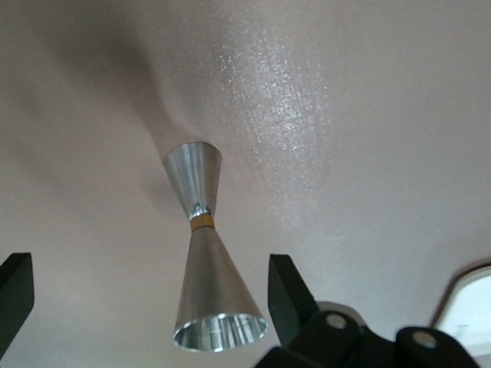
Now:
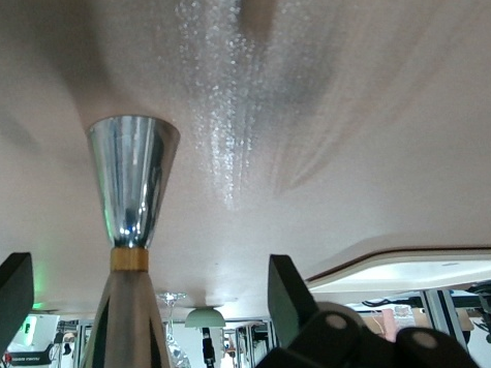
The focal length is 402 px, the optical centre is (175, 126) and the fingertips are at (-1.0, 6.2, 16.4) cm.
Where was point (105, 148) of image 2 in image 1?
[176, 164]
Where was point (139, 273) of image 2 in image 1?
[208, 228]
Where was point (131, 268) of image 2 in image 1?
[203, 225]
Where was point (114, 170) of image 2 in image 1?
[183, 175]
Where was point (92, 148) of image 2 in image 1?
[169, 172]
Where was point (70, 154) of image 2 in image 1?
[157, 186]
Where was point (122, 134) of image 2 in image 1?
[184, 154]
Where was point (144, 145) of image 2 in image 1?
[198, 156]
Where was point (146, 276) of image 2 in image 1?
[214, 231]
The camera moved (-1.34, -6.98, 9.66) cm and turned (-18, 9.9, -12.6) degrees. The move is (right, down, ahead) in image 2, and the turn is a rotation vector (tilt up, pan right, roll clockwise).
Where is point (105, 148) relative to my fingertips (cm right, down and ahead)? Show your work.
In image 1: (176, 164)
Lens distortion: small
Corrected for the turn = (176, 164) rotated by (18, -9.9, 12.6) degrees = (111, 28)
Parallax in y = 28 - 148 = -120 px
Pixels from centre = 28 - 126 = -98 px
Depth = (focal length * move down - pixels from centre * move ahead) / parallax = (402 * (-6.98) - (-98) * 9.66) / (-120) = (-2805.96 - (-946.68)) / (-120) = -1859.28 / (-120) = 15.5 cm
Right of the camera = (x - centre x) * depth / focal length = (105 - 175) * 15.5 / 402 = -2.7 cm
Down from the camera = (y - centre y) * depth / focal length = (148 - 126) * 15.5 / 402 = 0.8 cm
Offset = (right, down, depth) - fingertips = (-2.7, 0.8, 15.5) - (-1.0, 6.2, 16.4) = (-1.7, -5.4, -0.9) cm
Is that point where the fingertips would close? no
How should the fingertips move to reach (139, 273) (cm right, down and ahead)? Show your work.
In image 1: (208, 228)
Lens distortion: small
Corrected for the turn = (208, 228) rotated by (18, -9.9, 12.6) degrees = (130, 97)
Parallax in y = 97 - 273 = -176 px
Pixels from centre = 97 - 126 = -29 px
Depth = (focal length * move down - pixels from centre * move ahead) / parallax = (402 * (-6.98) - (-29) * 9.66) / (-176) = (-2805.96 - (-280.14)) / (-176) = -2525.82 / (-176) = 14.4 cm
Right of the camera = (x - centre x) * depth / focal length = (139 - 175) * 14.4 / 402 = -1.3 cm
Down from the camera = (y - centre y) * depth / focal length = (273 - 126) * 14.4 / 402 = 5.3 cm
Offset = (right, down, depth) - fingertips = (-1.3, 5.3, 14.4) - (-1.0, 6.2, 16.4) = (-0.3, -0.9, -2.0) cm
Is that point where the fingertips would close? maybe
